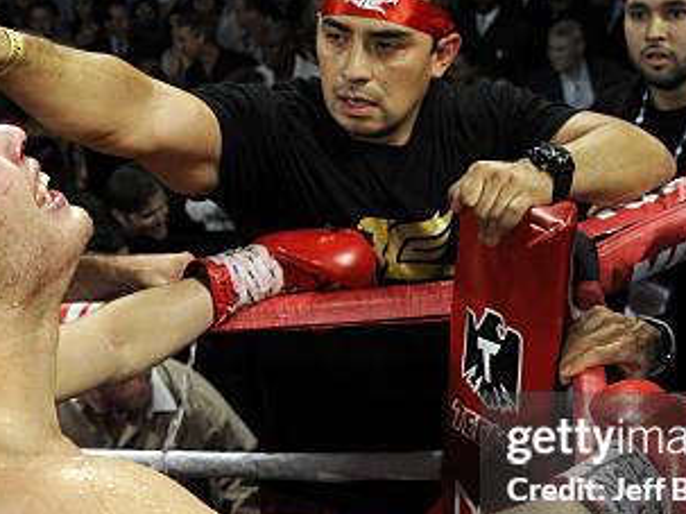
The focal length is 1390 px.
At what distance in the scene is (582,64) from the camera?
6605 mm

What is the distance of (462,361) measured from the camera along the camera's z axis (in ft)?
6.91

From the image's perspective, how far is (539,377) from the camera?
196cm

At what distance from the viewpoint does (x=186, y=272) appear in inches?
90.4

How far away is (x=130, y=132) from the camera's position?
246cm

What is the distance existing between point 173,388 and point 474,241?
1659mm

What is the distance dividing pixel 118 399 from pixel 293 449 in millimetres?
807

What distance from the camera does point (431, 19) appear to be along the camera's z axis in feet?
9.21

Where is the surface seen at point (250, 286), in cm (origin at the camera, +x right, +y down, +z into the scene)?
(-15, 5, 227)

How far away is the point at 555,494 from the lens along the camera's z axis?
168 centimetres

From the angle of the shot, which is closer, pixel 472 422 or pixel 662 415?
pixel 662 415

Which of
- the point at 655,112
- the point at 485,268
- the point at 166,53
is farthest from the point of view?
the point at 166,53

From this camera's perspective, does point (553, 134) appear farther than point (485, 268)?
Yes

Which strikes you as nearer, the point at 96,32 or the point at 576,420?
the point at 576,420

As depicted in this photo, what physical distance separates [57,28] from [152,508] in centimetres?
868

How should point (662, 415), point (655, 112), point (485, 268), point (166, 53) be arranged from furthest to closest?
point (166, 53)
point (655, 112)
point (485, 268)
point (662, 415)

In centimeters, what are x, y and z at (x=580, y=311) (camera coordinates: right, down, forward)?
(35, 8, 202)

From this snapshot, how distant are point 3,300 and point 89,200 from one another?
3.03 metres

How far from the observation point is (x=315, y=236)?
7.73 feet

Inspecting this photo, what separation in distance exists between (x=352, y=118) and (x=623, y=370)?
96 centimetres

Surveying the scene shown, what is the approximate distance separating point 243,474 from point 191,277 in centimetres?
34

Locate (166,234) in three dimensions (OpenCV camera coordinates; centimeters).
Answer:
(-70, -9, 557)

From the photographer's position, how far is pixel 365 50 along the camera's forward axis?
9.05 feet
